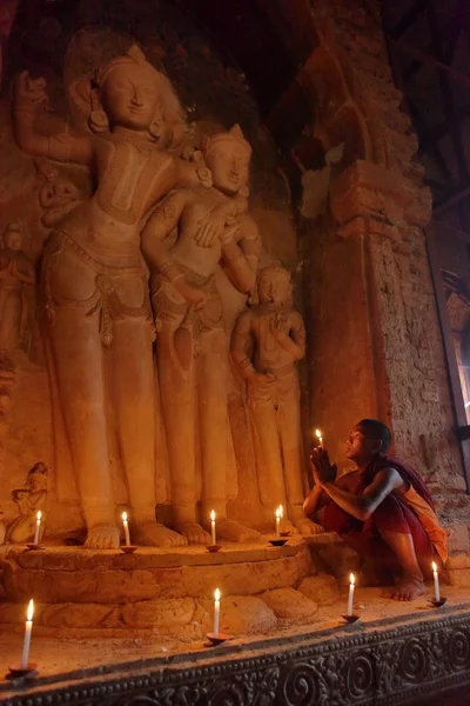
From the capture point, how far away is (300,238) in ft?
17.3

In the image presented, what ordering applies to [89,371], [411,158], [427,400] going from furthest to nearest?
[411,158]
[427,400]
[89,371]

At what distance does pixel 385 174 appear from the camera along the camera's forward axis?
477 centimetres

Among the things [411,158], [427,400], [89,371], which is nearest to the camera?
[89,371]

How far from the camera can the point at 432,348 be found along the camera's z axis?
4.71 meters

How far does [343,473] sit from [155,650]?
7.46ft

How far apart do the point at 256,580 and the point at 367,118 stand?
3.86 m

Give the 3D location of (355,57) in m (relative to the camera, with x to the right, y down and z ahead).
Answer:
(1.09, -2.68, 5.14)

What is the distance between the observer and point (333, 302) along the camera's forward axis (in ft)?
15.8

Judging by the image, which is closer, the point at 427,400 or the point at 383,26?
the point at 427,400

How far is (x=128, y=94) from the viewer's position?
4.07 metres

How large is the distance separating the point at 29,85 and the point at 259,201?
2105 millimetres

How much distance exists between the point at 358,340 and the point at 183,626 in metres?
2.58

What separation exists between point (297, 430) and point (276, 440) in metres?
0.20

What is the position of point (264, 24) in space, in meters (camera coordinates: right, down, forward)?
(0.27, -3.01, 5.20)

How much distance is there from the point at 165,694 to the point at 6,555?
56.6 inches

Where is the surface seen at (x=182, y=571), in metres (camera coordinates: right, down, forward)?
(-0.27, 1.14, 2.98)

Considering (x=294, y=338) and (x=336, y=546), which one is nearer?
(x=336, y=546)

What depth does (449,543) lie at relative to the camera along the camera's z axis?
391 cm

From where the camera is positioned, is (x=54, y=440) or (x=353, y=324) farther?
(x=353, y=324)

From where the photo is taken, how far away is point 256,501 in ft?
14.3

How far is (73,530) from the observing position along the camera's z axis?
3.71 m

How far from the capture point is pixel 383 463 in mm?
3596
